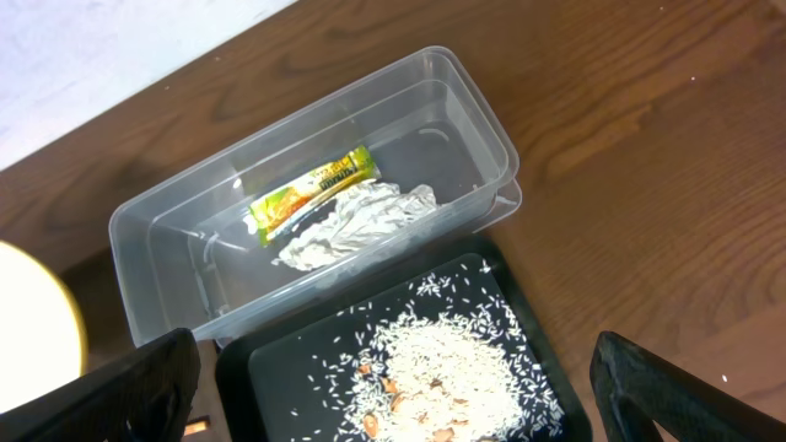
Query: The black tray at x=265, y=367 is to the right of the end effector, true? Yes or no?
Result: No
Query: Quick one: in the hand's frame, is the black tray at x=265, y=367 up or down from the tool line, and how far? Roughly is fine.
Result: Down 21 centimetres
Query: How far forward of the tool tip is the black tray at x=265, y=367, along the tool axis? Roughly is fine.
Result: 21 centimetres
